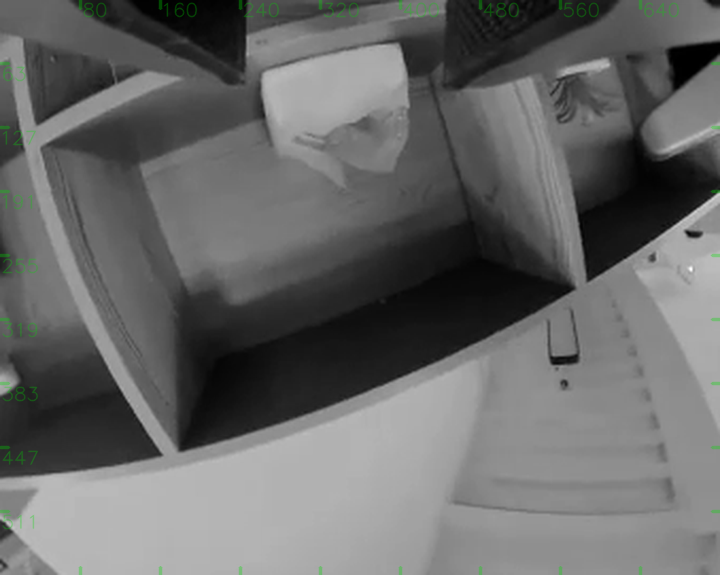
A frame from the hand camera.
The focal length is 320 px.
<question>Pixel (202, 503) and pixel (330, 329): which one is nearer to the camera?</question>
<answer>pixel (330, 329)</answer>
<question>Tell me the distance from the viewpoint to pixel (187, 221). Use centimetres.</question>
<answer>approximately 26.9 centimeters</answer>
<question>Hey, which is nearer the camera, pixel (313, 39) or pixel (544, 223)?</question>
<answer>pixel (313, 39)</answer>
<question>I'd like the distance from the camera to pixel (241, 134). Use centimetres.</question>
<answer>approximately 25.7 centimeters</answer>
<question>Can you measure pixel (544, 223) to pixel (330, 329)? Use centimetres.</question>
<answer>approximately 20.2 centimeters</answer>
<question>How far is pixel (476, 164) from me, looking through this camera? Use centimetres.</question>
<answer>approximately 27.1 centimeters</answer>
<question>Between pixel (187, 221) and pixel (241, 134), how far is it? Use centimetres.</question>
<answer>approximately 9.4 centimeters</answer>
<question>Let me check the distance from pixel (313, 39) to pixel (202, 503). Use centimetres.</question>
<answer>approximately 70.2 centimeters</answer>
